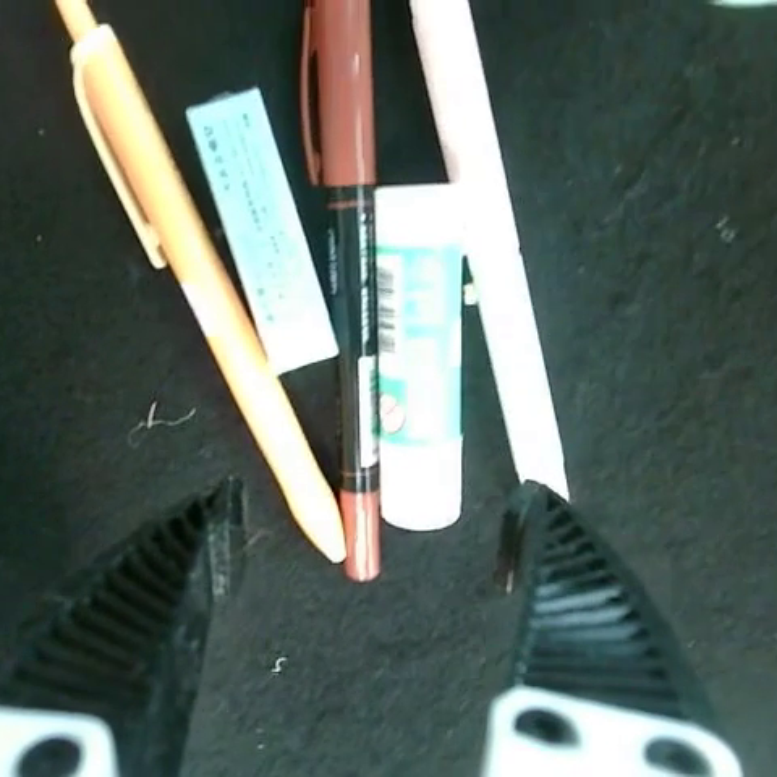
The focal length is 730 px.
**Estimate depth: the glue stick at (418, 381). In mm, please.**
176 mm

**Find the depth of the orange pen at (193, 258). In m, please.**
0.168 m

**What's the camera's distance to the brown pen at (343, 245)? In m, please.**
0.173 m

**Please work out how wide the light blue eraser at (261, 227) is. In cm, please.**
1.8 cm

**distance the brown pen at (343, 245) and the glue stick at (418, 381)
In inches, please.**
1.5 in

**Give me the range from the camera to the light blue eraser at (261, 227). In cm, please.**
17.5 cm

